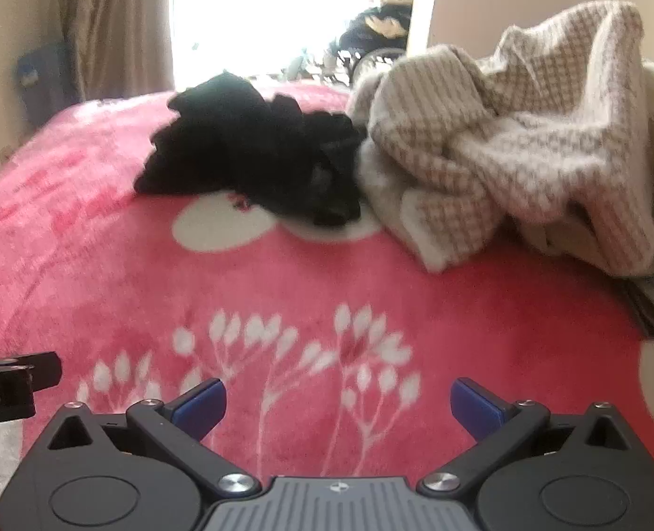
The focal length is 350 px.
Input: What depth does the camera see the point at column 339, row 68 at?
Output: 192.9 cm
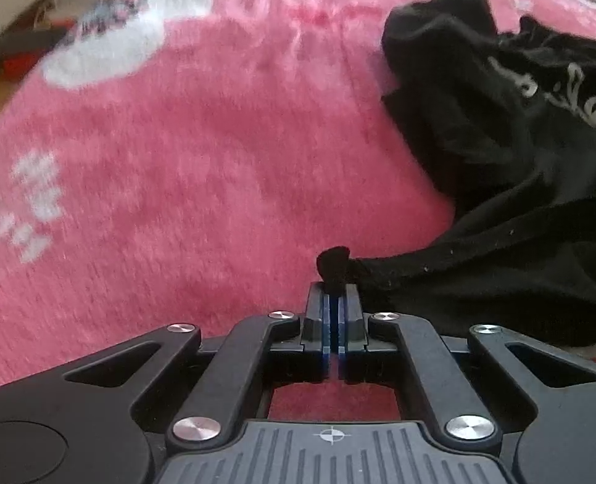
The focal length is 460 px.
Input: What depth does the camera see the point at column 527, row 59 at?
Output: 35.3 cm
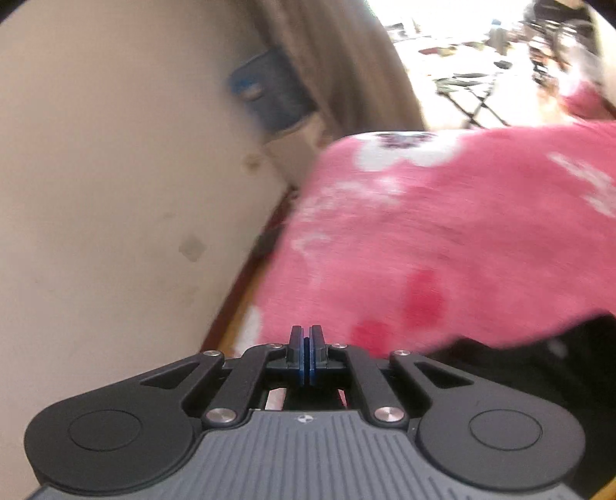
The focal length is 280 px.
Input: What depth does the camera see the point at column 69, row 203 at?
Output: 69.2 cm
